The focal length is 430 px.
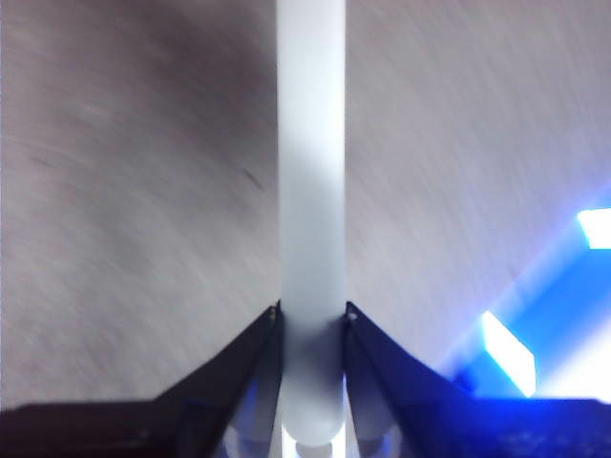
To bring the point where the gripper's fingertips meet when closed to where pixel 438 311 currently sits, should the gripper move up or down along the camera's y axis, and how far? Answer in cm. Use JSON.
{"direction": "down", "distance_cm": 2.0}

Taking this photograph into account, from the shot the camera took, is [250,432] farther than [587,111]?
No

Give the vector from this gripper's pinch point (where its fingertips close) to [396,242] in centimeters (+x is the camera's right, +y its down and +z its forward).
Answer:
(4.8, -1.9, 11.5)

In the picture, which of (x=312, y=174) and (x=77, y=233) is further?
(x=77, y=233)

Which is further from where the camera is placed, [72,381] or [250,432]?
[72,381]

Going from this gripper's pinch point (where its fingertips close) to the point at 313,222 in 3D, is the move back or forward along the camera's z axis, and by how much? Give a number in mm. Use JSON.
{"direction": "back", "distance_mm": 22}

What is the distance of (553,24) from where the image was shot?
0.763 ft

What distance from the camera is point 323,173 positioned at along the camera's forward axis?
11.0cm

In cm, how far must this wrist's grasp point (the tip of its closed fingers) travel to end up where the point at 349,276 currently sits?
12.0

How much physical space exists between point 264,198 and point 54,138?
12.7 cm

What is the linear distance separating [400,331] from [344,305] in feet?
0.478

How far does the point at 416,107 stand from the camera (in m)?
0.240

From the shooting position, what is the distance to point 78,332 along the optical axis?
0.853ft

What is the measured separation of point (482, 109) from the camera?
239 millimetres

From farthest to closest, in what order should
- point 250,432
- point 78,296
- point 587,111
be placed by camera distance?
point 78,296 → point 587,111 → point 250,432

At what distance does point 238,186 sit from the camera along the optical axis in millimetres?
249

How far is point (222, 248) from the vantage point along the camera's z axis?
25.2cm

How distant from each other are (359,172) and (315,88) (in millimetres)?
139

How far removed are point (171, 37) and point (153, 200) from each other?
0.092 meters

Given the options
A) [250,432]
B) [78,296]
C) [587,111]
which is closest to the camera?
[250,432]

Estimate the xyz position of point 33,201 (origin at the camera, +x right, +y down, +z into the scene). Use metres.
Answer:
(-0.164, -0.016, 0.256)

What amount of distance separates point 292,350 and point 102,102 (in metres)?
0.205

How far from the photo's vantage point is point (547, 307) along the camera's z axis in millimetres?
248

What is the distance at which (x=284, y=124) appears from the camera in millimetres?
111

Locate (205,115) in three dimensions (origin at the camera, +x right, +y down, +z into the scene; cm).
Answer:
(-6.1, -6.5, 24.7)

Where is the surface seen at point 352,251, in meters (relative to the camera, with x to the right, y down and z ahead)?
(0.023, 0.013, 0.249)

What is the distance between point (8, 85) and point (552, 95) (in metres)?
0.307
